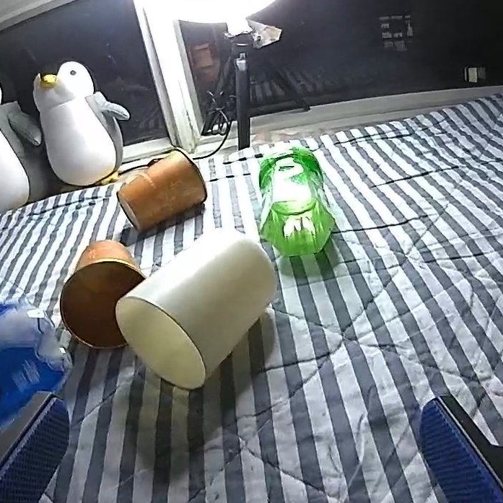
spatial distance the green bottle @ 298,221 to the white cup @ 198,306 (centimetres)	15
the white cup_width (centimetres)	7
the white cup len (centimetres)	11
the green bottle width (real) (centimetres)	5
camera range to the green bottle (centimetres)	38
